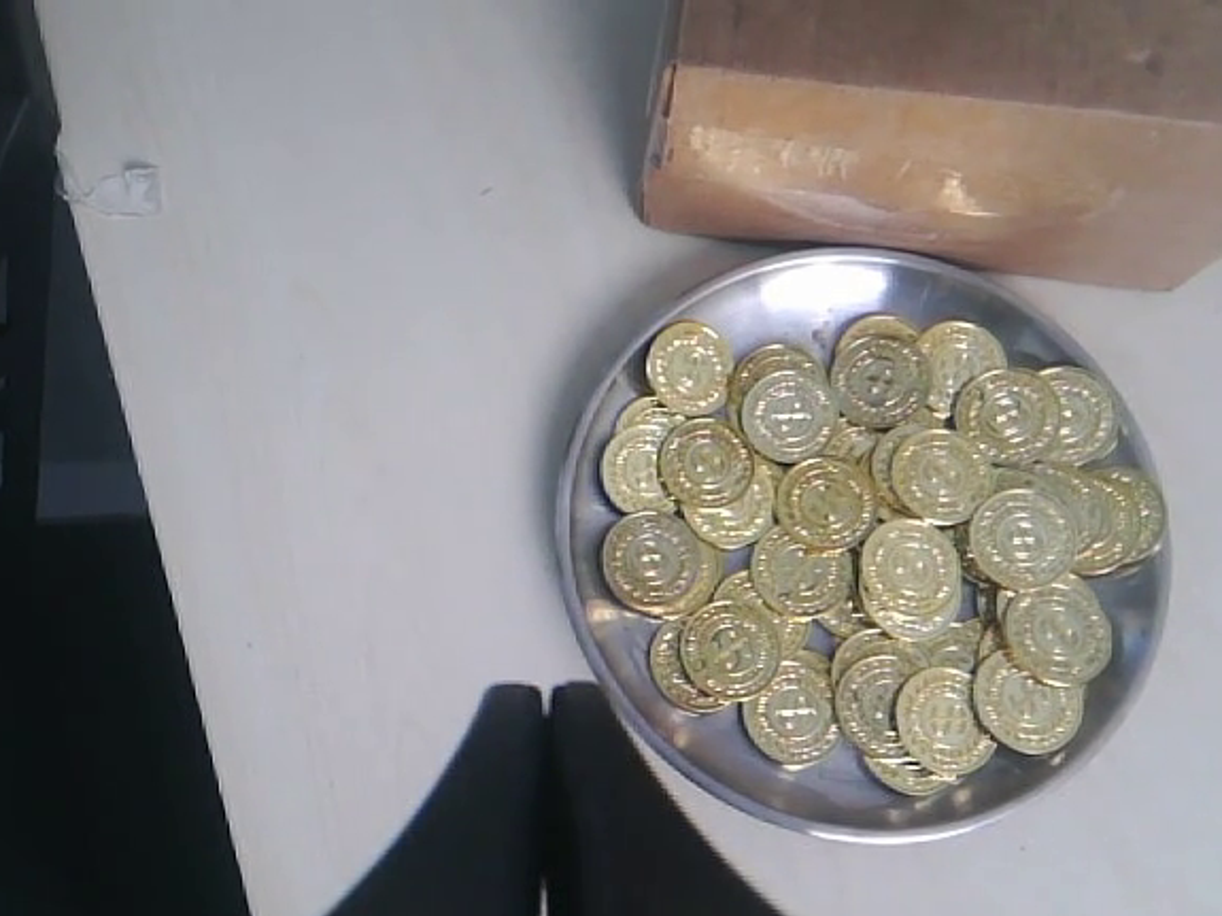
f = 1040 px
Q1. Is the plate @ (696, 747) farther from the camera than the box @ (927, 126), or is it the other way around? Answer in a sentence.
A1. Of the plate @ (696, 747) and the box @ (927, 126), the more distant from the viewpoint is the plate.

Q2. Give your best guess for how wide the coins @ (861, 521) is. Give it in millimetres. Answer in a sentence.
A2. A grasp on the coins @ (861, 521) requires a jaw opening of about 33 millimetres.

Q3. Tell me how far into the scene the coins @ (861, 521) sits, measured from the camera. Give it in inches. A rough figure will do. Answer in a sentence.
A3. Relative to the camera, the coins @ (861, 521) sits at a depth of 14 inches.

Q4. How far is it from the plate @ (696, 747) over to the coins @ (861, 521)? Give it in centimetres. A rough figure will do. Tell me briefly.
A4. From the plate @ (696, 747) to the coins @ (861, 521) it is 10 centimetres.

